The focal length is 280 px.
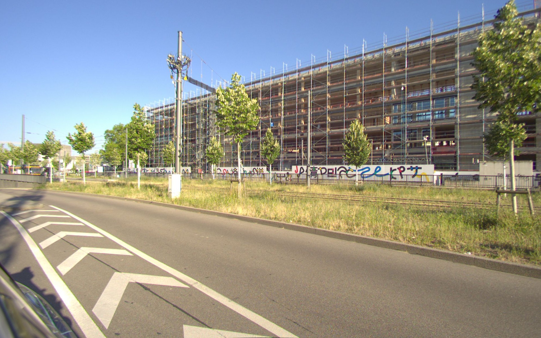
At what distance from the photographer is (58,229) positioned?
24.4 feet

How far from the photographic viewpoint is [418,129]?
40.3 meters

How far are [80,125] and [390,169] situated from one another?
3473 centimetres

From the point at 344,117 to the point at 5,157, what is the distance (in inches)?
2126

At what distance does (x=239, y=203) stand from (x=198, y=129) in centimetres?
6121

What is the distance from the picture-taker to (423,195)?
20.7m

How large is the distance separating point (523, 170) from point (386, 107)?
19.3 metres

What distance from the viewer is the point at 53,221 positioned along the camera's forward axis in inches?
340

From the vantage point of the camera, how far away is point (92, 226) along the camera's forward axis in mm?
7939

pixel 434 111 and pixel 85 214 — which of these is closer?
pixel 85 214

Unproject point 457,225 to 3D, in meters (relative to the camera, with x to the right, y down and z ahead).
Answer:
(4.94, 1.44, 7.26)

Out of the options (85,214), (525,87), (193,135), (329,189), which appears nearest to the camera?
(525,87)

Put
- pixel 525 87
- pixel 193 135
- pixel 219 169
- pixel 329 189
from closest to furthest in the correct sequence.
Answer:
pixel 525 87 → pixel 329 189 → pixel 219 169 → pixel 193 135

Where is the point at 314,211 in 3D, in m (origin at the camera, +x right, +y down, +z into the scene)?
(1.66, 1.46, 9.63)

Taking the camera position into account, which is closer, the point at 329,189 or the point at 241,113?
the point at 241,113

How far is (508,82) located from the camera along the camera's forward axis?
7.31m

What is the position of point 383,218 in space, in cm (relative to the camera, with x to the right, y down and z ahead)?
(350, 147, 838)

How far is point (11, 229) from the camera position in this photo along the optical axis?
754 cm

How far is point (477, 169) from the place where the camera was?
36.1m

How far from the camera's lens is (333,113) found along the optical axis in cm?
4882

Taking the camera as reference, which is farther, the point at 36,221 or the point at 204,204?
the point at 204,204

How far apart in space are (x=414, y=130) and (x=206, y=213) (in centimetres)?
4057

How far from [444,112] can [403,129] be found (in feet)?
17.8
